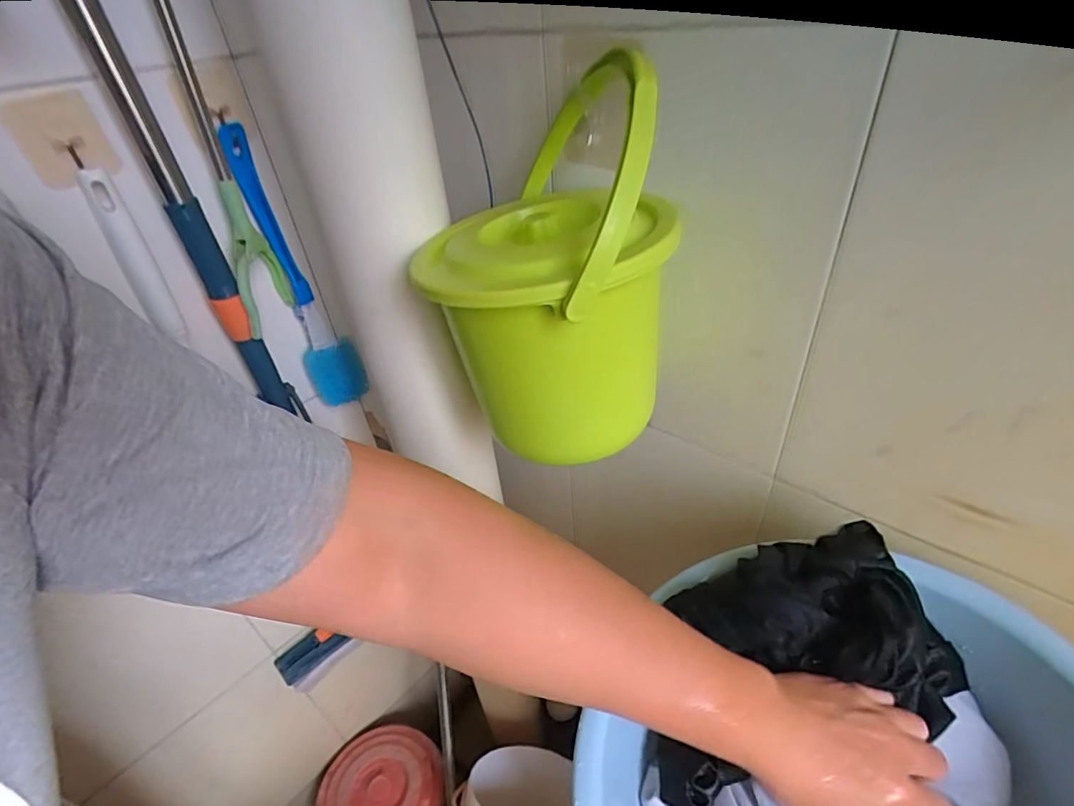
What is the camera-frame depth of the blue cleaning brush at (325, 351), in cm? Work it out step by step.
Edges: (220, 114), (350, 403)
Real span parallel to the image plane ~ 33.9 cm
Span in the image = sqrt((350 - 220)**2 + (403 - 114)**2) = 317 px
Focal length ~ 540 px
Depth = focal length * real span / span in the image = 540 * 33.9 / 317 = 57.7 cm
